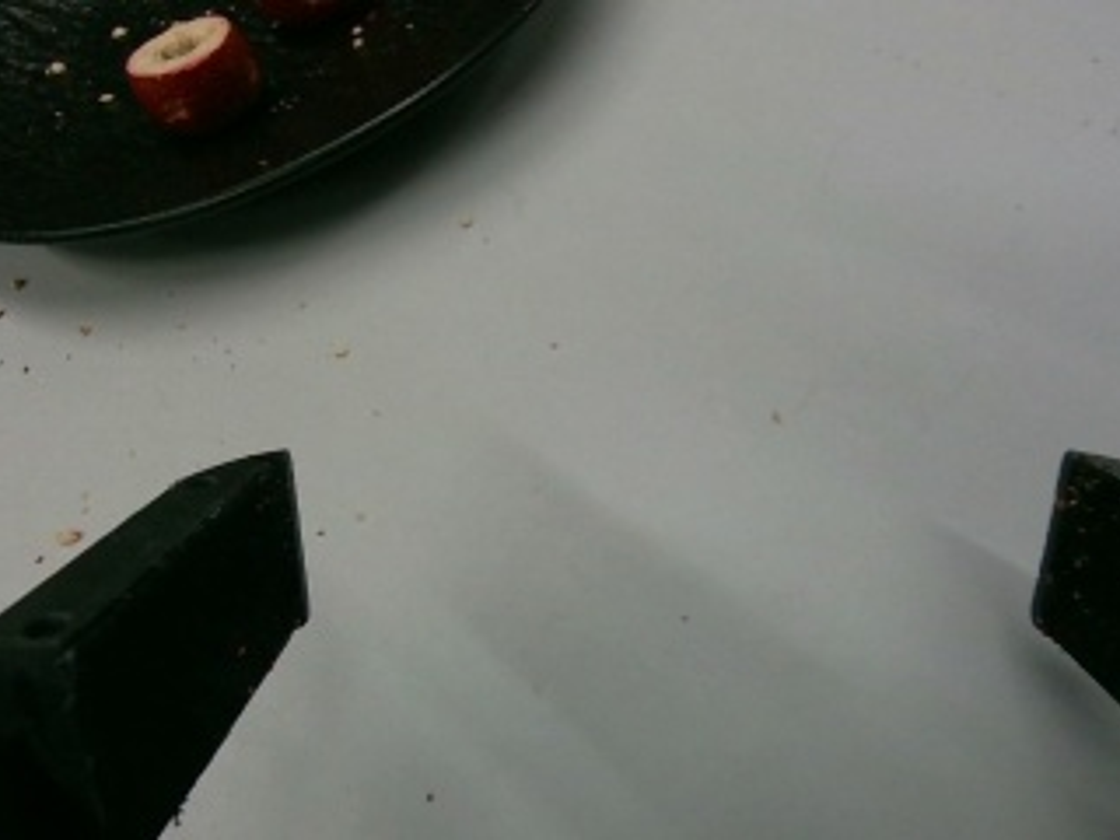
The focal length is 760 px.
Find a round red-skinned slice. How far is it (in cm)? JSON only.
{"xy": [194, 68], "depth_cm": 17.2}
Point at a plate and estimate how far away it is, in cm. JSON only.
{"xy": [22, 155], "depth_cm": 19.3}
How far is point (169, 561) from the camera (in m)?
0.065
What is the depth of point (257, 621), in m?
0.078
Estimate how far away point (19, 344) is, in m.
0.177
